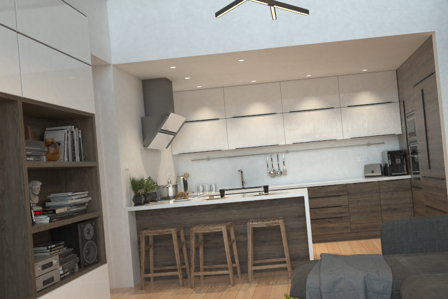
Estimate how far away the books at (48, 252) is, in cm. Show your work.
Edges: (33, 255), (67, 248)
Actual size ≈ 23.8 cm
Size in the image = √((67 − 33)² + (255 − 248)²) = 35 px
Focal length ≈ 480 px
Depth = focal length × actual size / size in the image = 480 × 23.8 / 35 = 326.4 cm
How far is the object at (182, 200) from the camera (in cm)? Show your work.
Edges: (170, 200), (194, 199)
Actual size ≈ 26.9 cm
Size in the image = √((194 − 170)² + (200 − 199)²) = 24 px
Depth = focal length × actual size / size in the image = 480 × 26.9 / 24 = 538.0 cm
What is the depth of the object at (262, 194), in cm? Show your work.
Edges: (247, 195), (274, 193)
Actual size ≈ 29.5 cm
Size in the image = √((274 − 247)² + (195 − 193)²) = 27 px
Depth = focal length × actual size / size in the image = 480 × 29.5 / 27 = 524.4 cm
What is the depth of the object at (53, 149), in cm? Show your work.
Edges: (51, 138), (54, 161)
Actual size ≈ 16.2 cm
Size in the image = √((54 − 51)² + (161 − 138)²) = 23 px
Depth = focal length × actual size / size in the image = 480 × 16.2 / 23 = 338.1 cm
